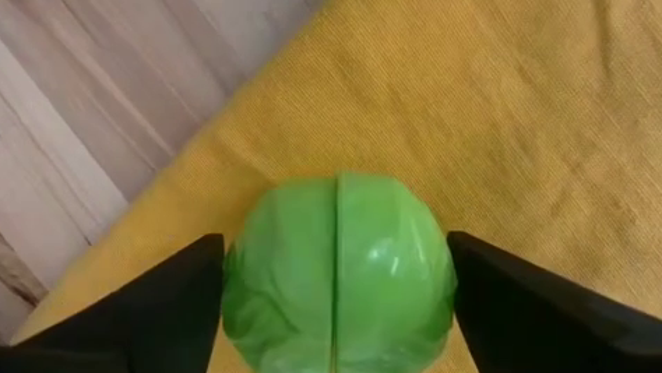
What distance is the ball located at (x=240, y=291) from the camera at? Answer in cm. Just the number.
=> 9.2
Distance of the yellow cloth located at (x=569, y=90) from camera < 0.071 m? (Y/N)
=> N
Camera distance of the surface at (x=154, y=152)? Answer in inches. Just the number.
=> 5.0
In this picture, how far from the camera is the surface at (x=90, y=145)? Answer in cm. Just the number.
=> 12.9
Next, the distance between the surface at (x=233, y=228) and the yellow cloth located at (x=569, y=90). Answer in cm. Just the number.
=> 8.6
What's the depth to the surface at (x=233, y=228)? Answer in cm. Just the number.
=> 11.9
